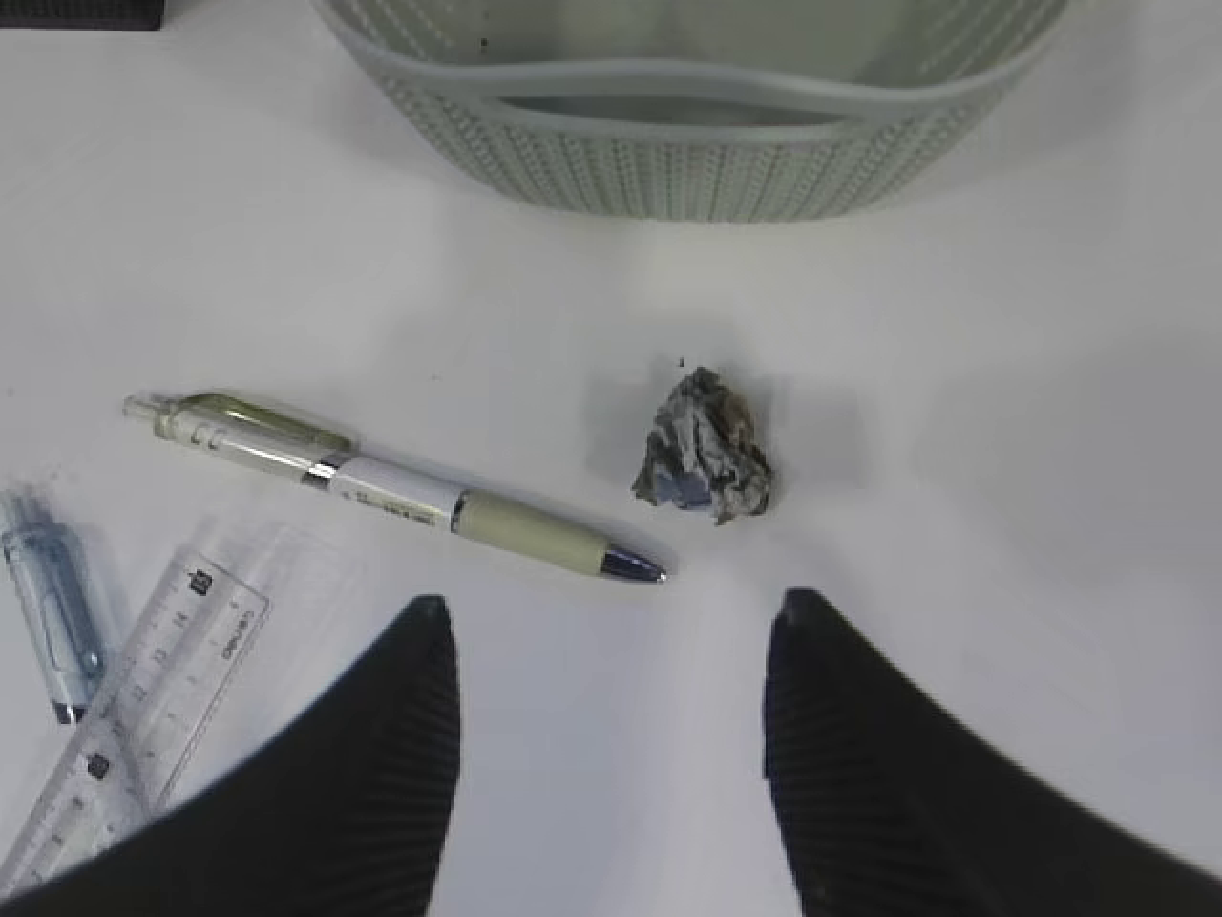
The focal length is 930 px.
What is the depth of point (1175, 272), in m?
0.24
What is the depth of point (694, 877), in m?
0.22
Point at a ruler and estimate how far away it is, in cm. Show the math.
Location: (134, 744)
Opposite edges: (86, 717), (181, 770)
Span in pixels = √((181 - 86)² + (770 - 717)²) = 109 px
Physical span ≈ 2.7 cm
Distance = focal length · physical span / span in pixels = 930 · 2.7 / 109 = 23.0 cm
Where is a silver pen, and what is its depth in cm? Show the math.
Location: (231, 428)
Opposite edges: (133, 395), (664, 572)
Span in pixels = √((664 - 133)² + (572 - 395)²) = 560 px
Physical span ≈ 15.1 cm
Distance = focal length · physical span / span in pixels = 930 · 15.1 / 560 = 25.1 cm
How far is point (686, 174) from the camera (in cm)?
19.8
